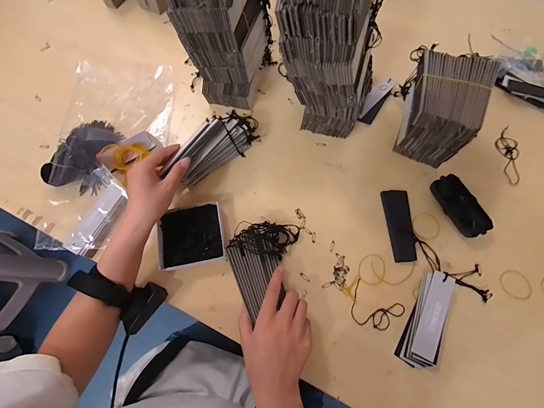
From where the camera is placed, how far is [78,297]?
33.4 cm

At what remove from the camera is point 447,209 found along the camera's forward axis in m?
0.449

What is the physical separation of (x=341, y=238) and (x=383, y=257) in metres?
0.074

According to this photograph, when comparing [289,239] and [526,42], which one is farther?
[526,42]

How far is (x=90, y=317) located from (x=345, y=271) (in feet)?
1.207

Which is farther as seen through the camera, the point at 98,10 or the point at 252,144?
the point at 98,10

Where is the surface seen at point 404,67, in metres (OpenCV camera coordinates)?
(0.299, -0.307, 0.573)

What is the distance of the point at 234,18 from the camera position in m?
0.375

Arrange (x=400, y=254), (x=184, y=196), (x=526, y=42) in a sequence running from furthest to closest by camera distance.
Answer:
(x=526, y=42) → (x=184, y=196) → (x=400, y=254)

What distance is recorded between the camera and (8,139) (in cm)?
51.0

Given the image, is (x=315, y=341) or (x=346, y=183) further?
(x=346, y=183)

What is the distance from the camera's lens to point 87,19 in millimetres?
632

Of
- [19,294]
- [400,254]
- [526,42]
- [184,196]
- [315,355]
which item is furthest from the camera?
[19,294]

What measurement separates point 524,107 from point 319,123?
45.1 cm

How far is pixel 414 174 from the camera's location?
479mm

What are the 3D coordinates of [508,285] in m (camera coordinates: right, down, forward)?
(0.379, 0.130, 0.408)

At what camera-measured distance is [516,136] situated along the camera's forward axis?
50.4 centimetres

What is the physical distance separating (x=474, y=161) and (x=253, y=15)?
49.3cm

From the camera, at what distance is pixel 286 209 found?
456mm

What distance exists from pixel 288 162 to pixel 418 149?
233mm

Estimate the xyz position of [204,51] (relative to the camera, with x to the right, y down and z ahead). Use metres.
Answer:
(-0.112, -0.251, 0.418)

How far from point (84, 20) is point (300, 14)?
657 millimetres

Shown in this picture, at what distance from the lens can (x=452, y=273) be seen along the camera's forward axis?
16.22 inches
